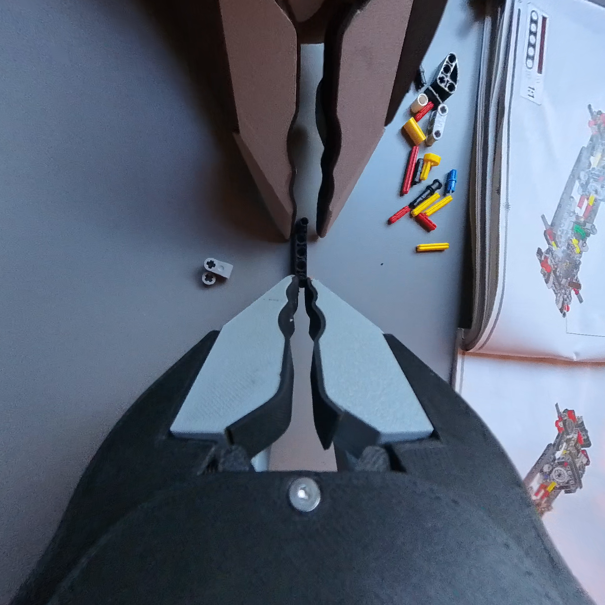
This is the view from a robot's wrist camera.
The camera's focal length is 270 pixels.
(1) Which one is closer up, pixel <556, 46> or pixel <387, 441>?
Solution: pixel <387, 441>
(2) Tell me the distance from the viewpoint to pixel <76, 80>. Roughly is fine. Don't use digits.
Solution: fourteen centimetres
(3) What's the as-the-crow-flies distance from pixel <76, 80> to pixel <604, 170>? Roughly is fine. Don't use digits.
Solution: thirty-five centimetres
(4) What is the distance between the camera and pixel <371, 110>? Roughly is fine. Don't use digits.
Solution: twelve centimetres
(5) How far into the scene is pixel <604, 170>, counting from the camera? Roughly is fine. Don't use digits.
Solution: twenty-one centimetres
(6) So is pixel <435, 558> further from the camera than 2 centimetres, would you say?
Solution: yes
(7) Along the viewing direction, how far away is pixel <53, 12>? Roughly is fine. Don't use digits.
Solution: fourteen centimetres
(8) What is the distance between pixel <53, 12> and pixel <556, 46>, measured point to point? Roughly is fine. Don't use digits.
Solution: thirty-one centimetres
